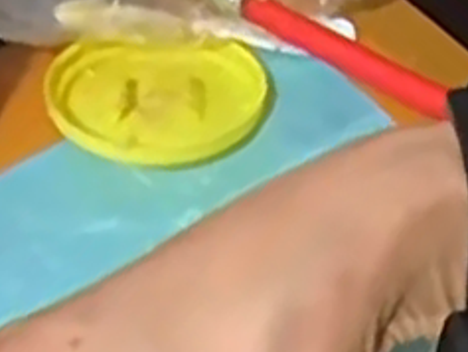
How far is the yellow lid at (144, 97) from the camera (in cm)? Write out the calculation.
Endpoints: (44, 101), (271, 98)
Physical size ≈ 7.2 cm
Size in the image = √((271 − 44)² + (101 − 98)²) = 227 px
Focal length ≈ 1230 px
Depth = focal length × physical size / size in the image = 1230 × 7.2 / 227 = 39.0 cm
